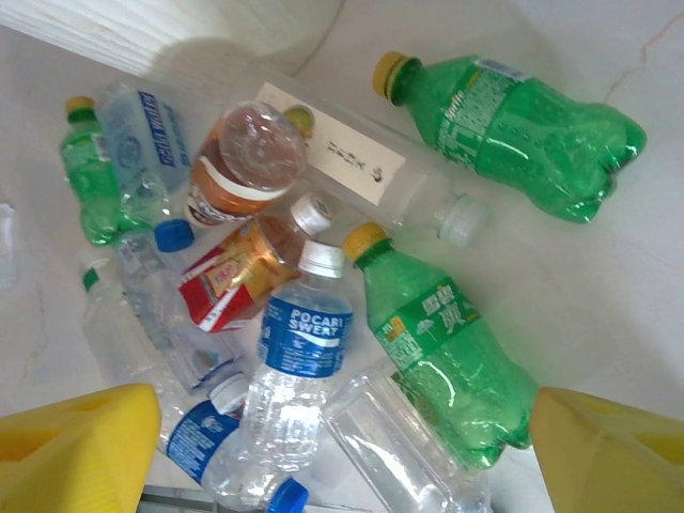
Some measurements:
**If they were matching objects, which would take up fewer pixels in this wrist-camera shot, the green bottle seen at (493,118) or the blue cap seen at (174,235)?**
the blue cap

**Flicking between left and right images of a stereo camera here, which would appear to jump less: the blue cap seen at (174,235) or the green bottle seen at (493,118)?**
the blue cap

**Would moving the blue cap seen at (174,235) rightward in the camera view bring it horizontally closer to the green bottle seen at (493,118)?**
yes

**If a level laser beam moves downward across the image from its top, which of the blue cap seen at (174,235) or the green bottle seen at (493,118) does it cross first?**
the green bottle

**Counting sideways only, which of the blue cap seen at (174,235) or the green bottle seen at (493,118) sits farther from the left side of the frame?**
the green bottle

